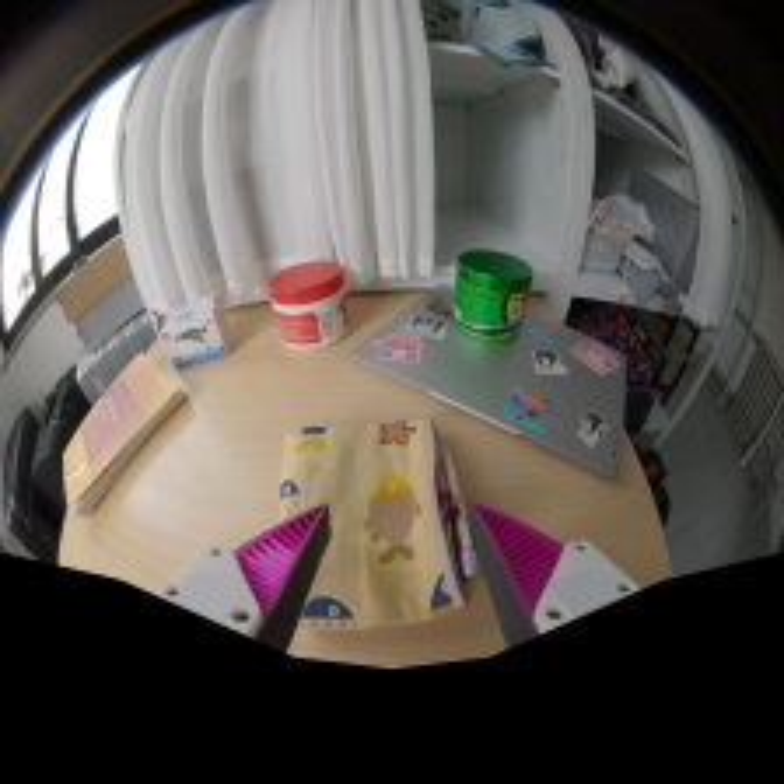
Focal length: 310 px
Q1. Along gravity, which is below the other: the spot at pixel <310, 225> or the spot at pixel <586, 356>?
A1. Of the spot at pixel <310, 225> and the spot at pixel <586, 356>, the spot at pixel <586, 356> is lower.

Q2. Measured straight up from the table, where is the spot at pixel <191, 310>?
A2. The spot at pixel <191, 310> is 0.077 metres above the table.

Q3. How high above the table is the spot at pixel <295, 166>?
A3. The spot at pixel <295, 166> is 0.227 metres above the table.

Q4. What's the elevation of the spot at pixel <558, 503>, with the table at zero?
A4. Measured up from the table, the spot at pixel <558, 503> is at 0.000 metres.

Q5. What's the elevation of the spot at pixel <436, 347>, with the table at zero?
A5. The spot at pixel <436, 347> is 0.017 metres above the table.

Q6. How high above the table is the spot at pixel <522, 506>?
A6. Measured up from the table, the spot at pixel <522, 506> is at 0.000 metres.

